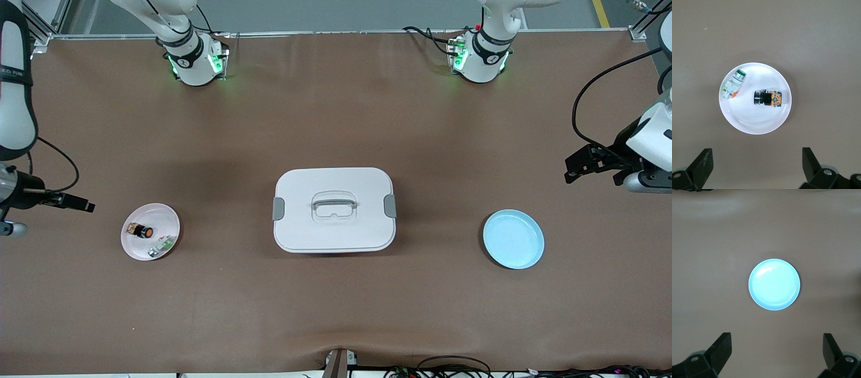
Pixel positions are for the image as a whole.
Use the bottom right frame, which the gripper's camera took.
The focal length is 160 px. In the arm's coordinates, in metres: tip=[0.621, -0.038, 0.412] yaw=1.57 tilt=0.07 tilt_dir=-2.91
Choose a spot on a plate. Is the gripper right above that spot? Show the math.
Plate: pixel (774, 284)
Spot straight below the gripper: (786, 297)
Gap right in the picture ≈ -0.039 m
Gap up in the picture ≈ 0.047 m
Picture right, in the arm's axes = (cos(yaw), sin(yaw)) = (cos(1.57), sin(1.57)) = (0.001, 1.000)
Picture up, in the arm's axes = (-sin(yaw), cos(yaw)) = (-1.000, 0.001)
Move = gap right · picture right + gap up · picture up = -0.039 · (0.001, 1.000) + 0.047 · (-1.000, 0.001) = (-0.047, -0.039) m
Target = tip + move = (0.621, -0.038) + (-0.047, -0.039) = (0.574, -0.077) m
Length of the move = √((-0.047)² + (-0.039)²) = 0.061 m
Lined up (within 0.02 m)? 0.061 ≥ 0.02, so no
